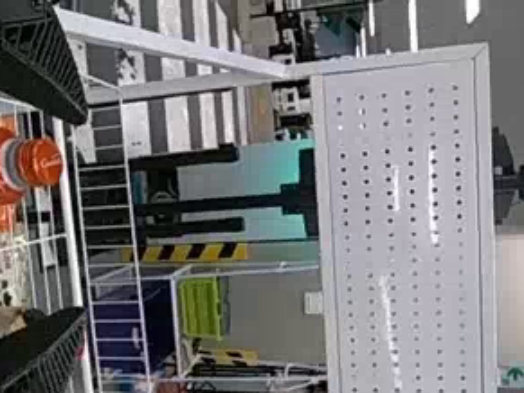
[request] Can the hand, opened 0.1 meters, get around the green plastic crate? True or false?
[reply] false
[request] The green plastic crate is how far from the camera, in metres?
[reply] 1.945 meters
